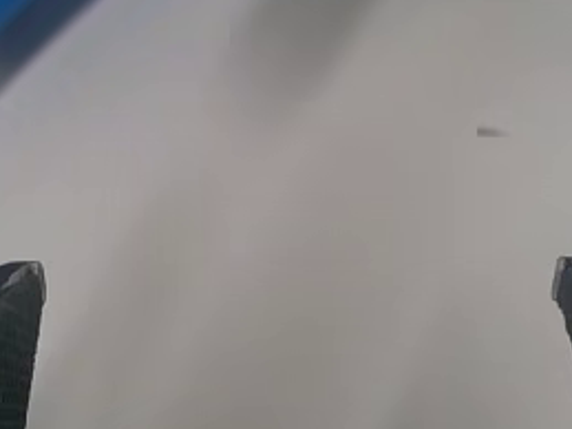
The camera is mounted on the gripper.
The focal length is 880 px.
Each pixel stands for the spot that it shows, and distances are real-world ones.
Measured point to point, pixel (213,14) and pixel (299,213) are 6.3 cm apart.
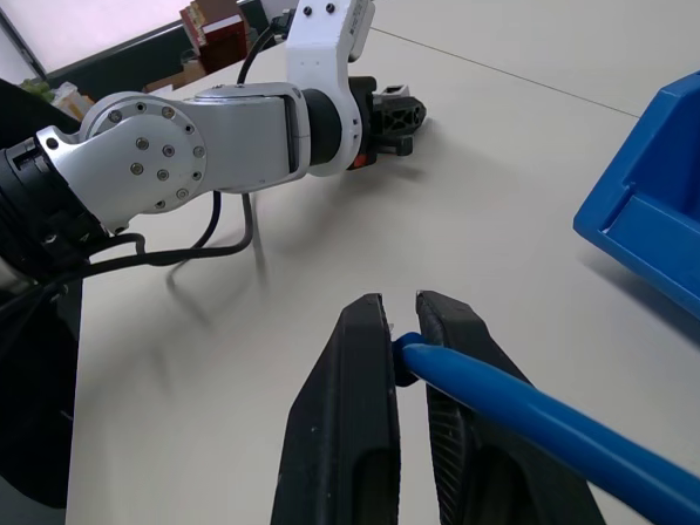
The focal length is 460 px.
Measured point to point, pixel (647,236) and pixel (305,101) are 19.0 cm apart.
